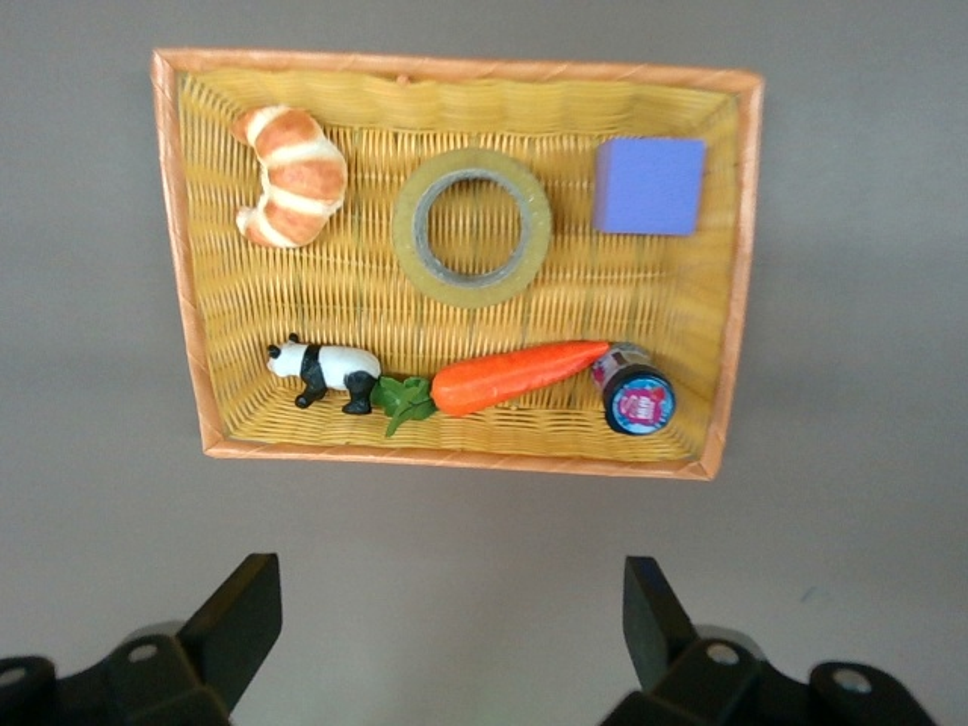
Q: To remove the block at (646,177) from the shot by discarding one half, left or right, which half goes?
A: Right
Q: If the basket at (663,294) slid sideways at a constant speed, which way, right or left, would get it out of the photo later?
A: Left
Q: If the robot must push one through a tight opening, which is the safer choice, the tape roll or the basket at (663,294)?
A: The tape roll
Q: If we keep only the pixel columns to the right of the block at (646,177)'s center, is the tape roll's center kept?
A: No
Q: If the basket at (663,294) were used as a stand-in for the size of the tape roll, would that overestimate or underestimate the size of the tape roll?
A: Overestimate
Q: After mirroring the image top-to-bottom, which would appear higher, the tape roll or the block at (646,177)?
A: The tape roll
